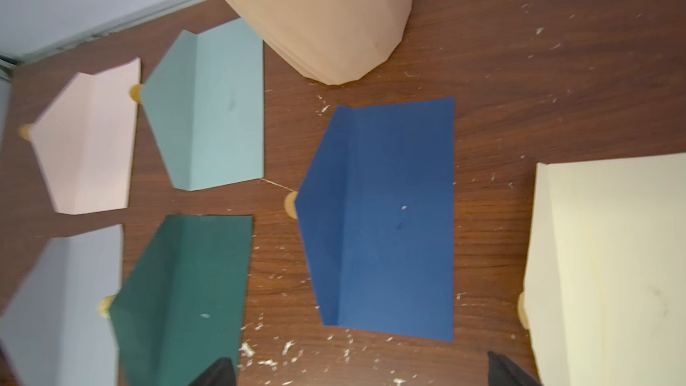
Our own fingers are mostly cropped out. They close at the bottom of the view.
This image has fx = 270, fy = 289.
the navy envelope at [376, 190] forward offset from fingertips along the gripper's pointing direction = 9 inches
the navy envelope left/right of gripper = right
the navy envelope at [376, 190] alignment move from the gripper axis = 1 inch right / 1 inch down
